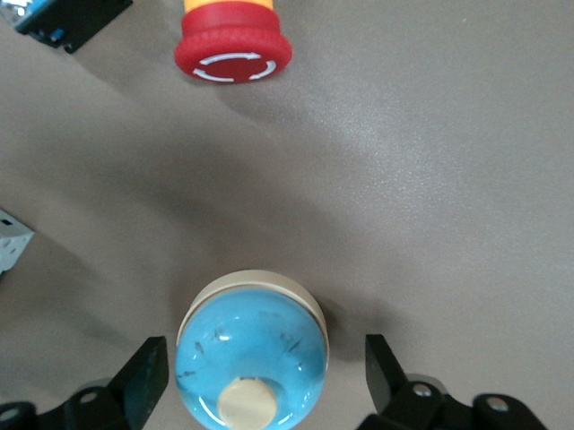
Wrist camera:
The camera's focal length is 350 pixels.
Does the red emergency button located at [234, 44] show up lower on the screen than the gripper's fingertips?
no
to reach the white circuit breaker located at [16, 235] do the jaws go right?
no
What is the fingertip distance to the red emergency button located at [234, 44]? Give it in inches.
roughly 5.0 in
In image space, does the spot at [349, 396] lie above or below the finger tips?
below
